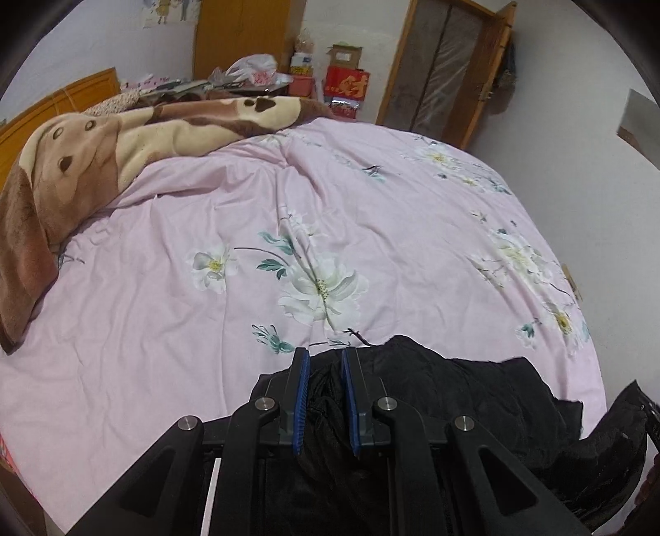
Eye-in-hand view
How much further away from here is the spot at (241, 97) than the spot at (268, 293), in millimeters? Roughly is fine. Return JSON.
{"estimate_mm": 318}
Work out whether the spot at (174, 223) or the spot at (473, 153) is the more distant one. Return JSON.
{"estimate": "spot at (473, 153)"}
How much distance separates the camera from the spot at (528, 345), in millimeters? Roughly is fine. Return JSON.
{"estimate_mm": 385}
i need the depth for the spot at (461, 327)
[millimeters] Roughly is fine. Return JSON.
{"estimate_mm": 399}
Quick check: how far is the spot at (367, 156) from the spot at (174, 223), in millimeters? Roughly is fine. Return JSON.
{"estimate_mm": 578}
In this picture, how far from the camera is the spot at (367, 156), in millimeters? Roughly is fine. Return JSON.
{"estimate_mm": 703}
